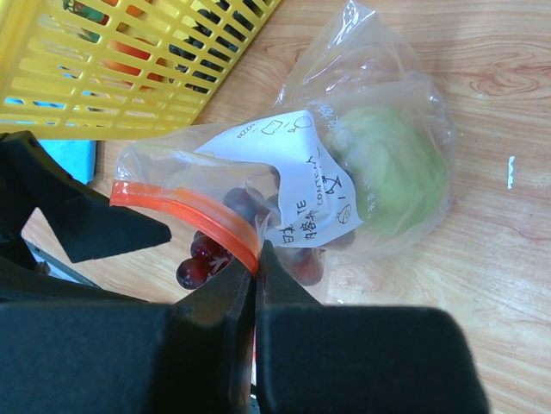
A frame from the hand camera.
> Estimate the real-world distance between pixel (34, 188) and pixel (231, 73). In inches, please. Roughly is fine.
Around 10 inches.
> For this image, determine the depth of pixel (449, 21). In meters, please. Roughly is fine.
Close to 0.28 meters.
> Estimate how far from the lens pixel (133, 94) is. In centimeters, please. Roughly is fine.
Roughly 31 centimeters.
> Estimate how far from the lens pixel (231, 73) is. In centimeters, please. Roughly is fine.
Close to 39 centimeters.
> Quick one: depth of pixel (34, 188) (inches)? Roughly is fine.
Roughly 9 inches from the viewpoint.
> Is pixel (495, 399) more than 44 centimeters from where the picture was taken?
No.
